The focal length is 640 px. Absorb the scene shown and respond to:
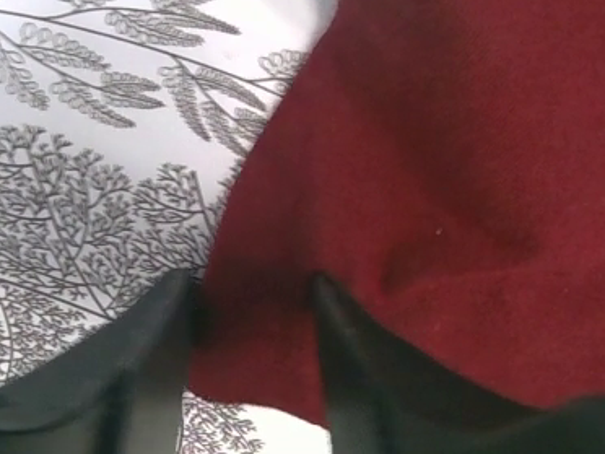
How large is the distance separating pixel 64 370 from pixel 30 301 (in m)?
0.073

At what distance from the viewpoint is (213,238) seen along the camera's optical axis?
145 mm

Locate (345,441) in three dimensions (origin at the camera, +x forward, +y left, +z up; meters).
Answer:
(0.100, -0.006, -0.033)

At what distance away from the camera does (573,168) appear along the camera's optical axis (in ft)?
0.416

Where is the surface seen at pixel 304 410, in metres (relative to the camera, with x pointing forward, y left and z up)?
(0.168, 0.000, -0.048)

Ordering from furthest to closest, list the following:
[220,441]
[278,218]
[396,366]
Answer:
[220,441], [278,218], [396,366]

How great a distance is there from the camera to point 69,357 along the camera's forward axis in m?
0.090

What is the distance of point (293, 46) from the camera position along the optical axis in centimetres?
12.7

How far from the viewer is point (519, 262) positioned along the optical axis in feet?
0.452

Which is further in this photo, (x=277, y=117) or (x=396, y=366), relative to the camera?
(x=277, y=117)

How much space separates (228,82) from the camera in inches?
5.09

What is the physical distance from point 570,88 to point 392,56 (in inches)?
1.29

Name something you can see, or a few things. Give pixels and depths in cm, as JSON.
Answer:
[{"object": "maroon cloth", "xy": [527, 106], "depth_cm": 12.0}]

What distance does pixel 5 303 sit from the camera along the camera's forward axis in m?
0.149

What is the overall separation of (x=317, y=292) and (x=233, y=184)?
3.0cm

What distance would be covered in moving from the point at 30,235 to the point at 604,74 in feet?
0.404

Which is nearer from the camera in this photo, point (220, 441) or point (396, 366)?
point (396, 366)

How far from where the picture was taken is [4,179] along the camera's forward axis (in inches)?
5.31
